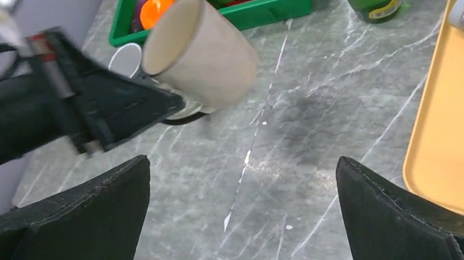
If a vertical line through the gripper splits the frame and I delete the piece lacking the mug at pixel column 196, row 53, is it the right or left piece that gets deleted?
right
Would a leftward sideways sweep of the gripper, in the camera's view, be the direction that could clip the mug?
yes
